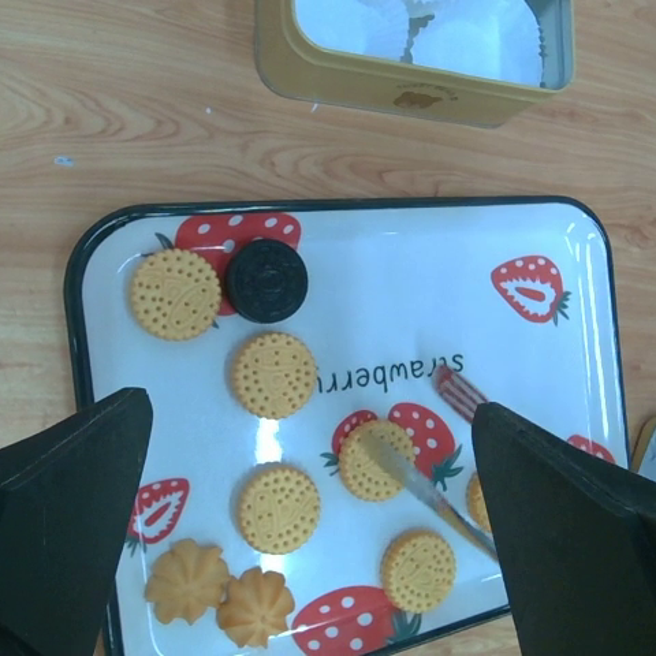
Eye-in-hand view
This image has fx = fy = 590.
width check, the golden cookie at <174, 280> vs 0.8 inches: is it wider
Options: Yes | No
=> Yes
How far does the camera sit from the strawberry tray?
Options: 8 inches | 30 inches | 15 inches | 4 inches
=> 15 inches
